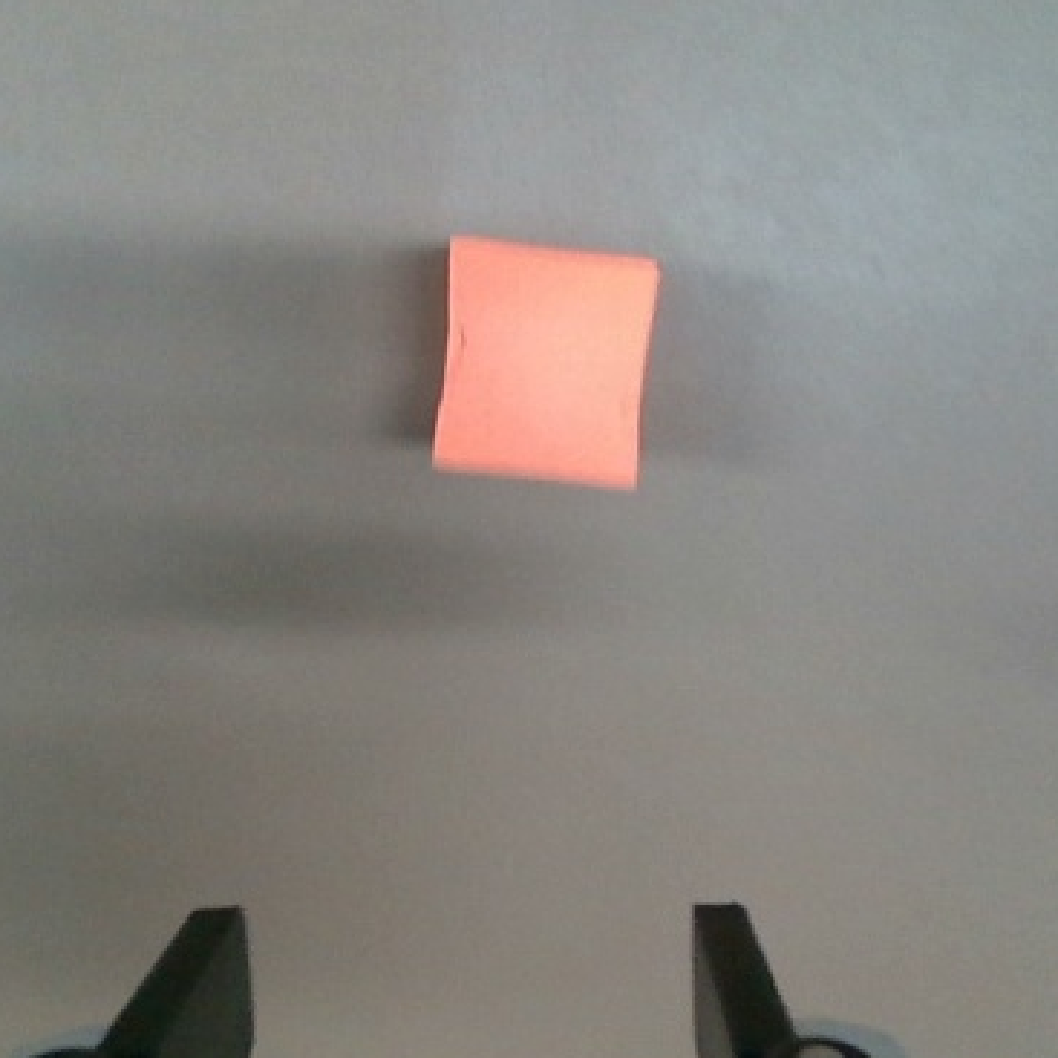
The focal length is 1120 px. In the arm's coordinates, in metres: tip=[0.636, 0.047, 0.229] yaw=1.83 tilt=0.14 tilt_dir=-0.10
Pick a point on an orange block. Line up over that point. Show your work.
Orange block: pixel (546, 324)
Spot straight below the gripper: (539, 553)
Offset right in the image: about 0.005 m
Offset up in the image: about 0.080 m
Image right, in the arm's axes = (cos(yaw), sin(yaw)) = (cos(1.83), sin(1.83)) = (-0.256, 0.967)
Image up, in the arm's axes = (-sin(yaw), cos(yaw)) = (-0.967, -0.256)
Move = offset right * image right + offset up * image up = 0.005 * (-0.256, 0.967) + 0.080 * (-0.967, -0.256) = (-0.079, -0.016) m
Target = tip + move = (0.636, 0.047) + (-0.079, -0.016) = (0.557, 0.031) m
Length of the move = sqrt((-0.079)^2 + (-0.016)^2) = 0.081 m
Lined up before moving (within 0.02 m)? 0.081 >= 0.02, so no
